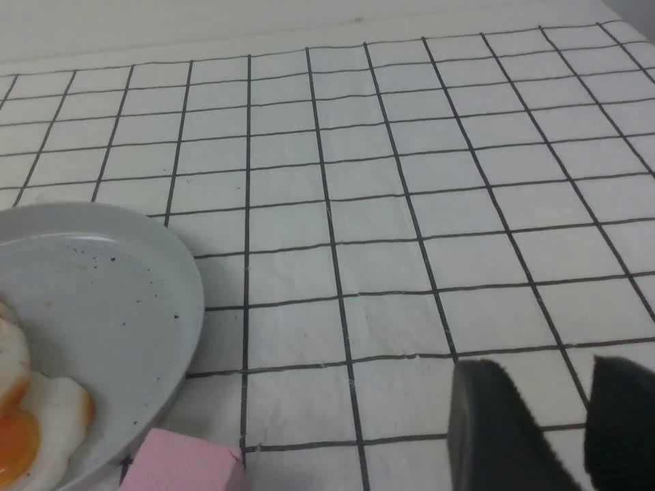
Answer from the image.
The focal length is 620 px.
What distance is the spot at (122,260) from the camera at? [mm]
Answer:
About 330 millimeters.
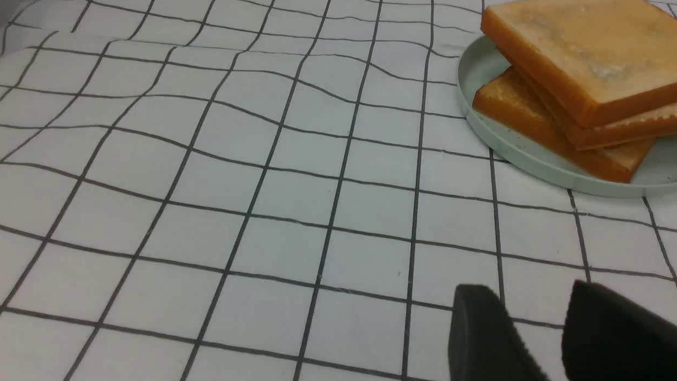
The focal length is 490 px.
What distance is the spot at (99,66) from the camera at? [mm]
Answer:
About 365 millimeters.
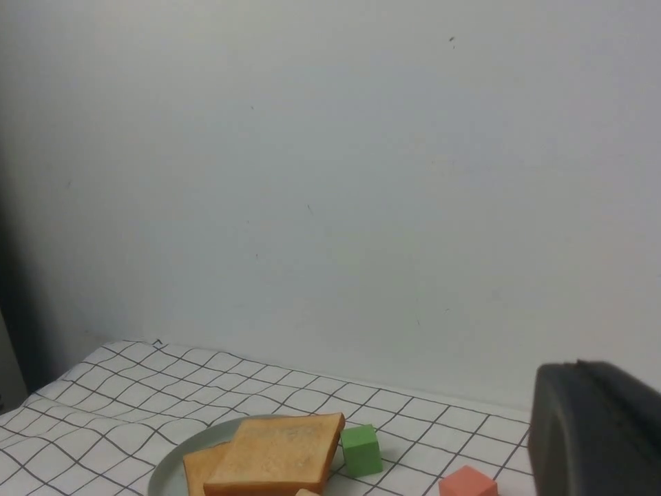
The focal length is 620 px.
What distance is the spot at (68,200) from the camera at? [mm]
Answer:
About 1032 millimeters.
